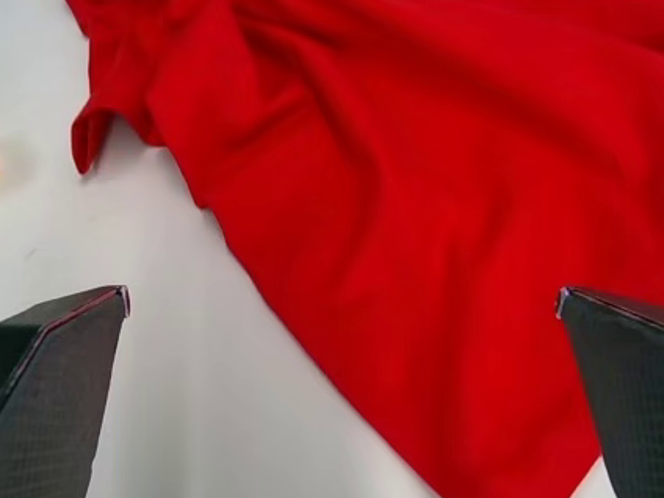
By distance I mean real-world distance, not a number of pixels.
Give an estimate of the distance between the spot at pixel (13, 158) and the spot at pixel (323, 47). The distance is about 6.4 inches.
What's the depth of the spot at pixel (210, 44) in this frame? 10.5 inches.
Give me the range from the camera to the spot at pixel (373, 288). Maybe 8.6 inches.
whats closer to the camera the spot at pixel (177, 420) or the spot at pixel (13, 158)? That's the spot at pixel (177, 420).
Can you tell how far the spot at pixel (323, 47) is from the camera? 11.0 inches from the camera.
